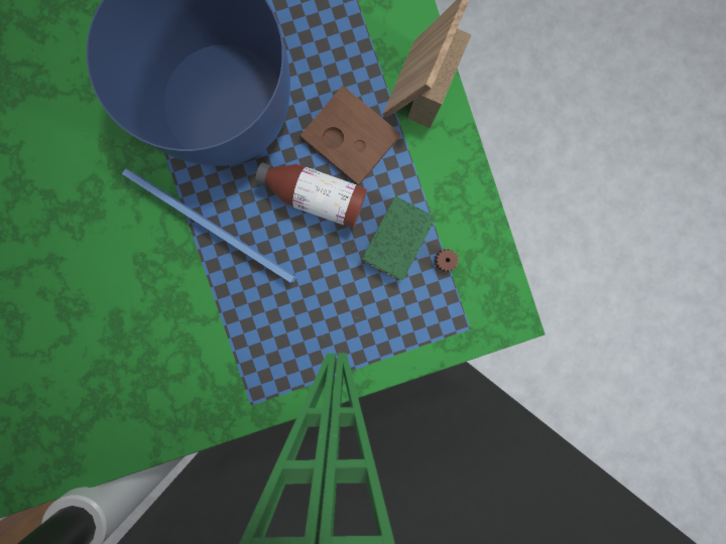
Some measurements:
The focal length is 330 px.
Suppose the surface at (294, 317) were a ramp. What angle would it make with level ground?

approx. 0°

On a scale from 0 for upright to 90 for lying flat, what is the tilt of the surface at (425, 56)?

approx. 23°

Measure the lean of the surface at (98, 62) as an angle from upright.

approx. 1°

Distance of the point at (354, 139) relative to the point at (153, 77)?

approx. 293 millimetres

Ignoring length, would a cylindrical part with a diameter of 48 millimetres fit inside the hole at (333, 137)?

nope

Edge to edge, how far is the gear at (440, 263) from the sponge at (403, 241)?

approx. 28 millimetres

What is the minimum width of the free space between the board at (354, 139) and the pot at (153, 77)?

approx. 27 millimetres

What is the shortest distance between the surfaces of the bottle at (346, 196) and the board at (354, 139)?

approx. 11 millimetres

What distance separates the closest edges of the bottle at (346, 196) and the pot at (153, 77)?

approx. 14 millimetres

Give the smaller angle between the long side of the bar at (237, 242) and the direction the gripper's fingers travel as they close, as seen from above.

approx. 33°

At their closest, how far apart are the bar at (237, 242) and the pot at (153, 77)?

approx. 55 millimetres

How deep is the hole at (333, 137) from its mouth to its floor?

approx. 9 millimetres

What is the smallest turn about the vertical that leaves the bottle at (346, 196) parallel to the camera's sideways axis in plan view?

approx. 19°

